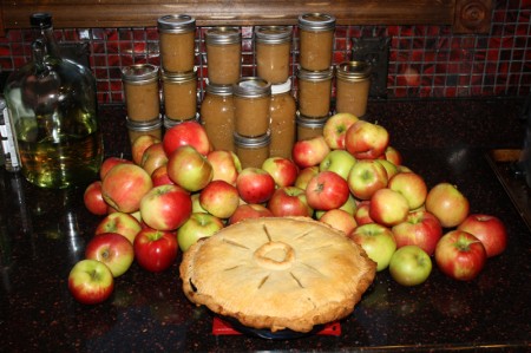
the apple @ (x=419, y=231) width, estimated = 0.08 m
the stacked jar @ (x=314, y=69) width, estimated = 0.06 m
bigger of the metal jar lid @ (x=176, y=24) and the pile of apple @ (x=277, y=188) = the pile of apple
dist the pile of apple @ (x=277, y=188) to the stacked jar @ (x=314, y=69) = 0.23 m
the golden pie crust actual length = 0.29 m
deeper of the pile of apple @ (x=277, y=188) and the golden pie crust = the pile of apple
